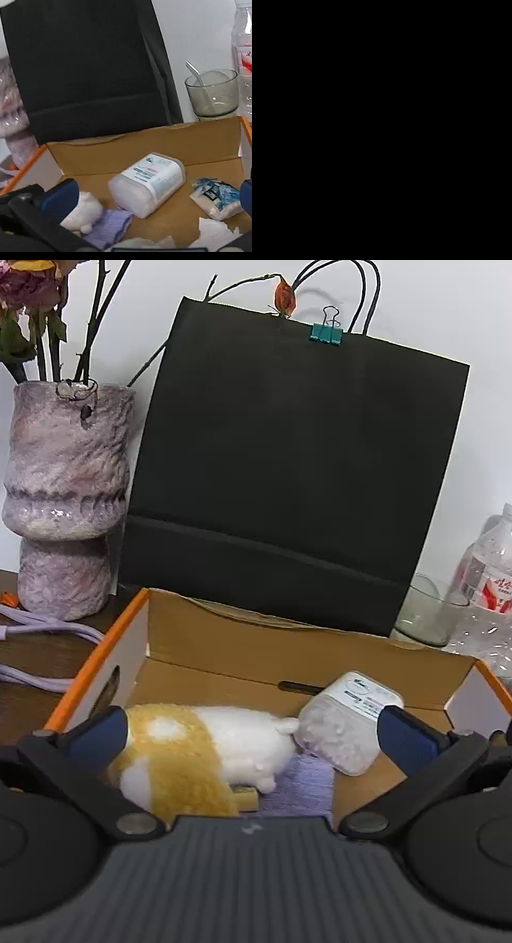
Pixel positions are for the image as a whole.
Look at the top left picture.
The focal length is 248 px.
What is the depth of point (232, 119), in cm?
32.5
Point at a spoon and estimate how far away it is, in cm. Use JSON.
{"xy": [195, 72], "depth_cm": 42.3}
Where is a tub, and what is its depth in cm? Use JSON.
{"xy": [147, 184], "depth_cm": 28.4}
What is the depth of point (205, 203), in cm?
27.5
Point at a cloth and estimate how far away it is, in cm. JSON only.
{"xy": [111, 225], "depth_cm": 27.7}
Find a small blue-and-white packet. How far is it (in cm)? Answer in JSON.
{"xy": [217, 197], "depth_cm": 27.0}
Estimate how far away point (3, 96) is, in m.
0.397
